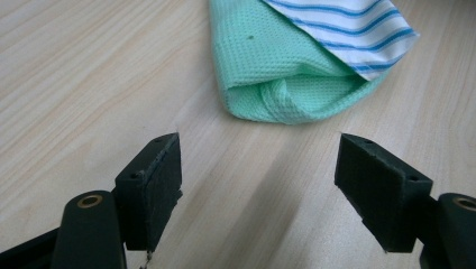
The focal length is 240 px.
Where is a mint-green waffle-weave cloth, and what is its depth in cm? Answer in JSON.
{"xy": [287, 84], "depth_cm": 14.4}
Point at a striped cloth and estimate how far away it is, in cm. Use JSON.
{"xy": [363, 30], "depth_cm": 14.8}
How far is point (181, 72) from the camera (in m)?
0.152
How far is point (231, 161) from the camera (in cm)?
13.2
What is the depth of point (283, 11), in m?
0.138
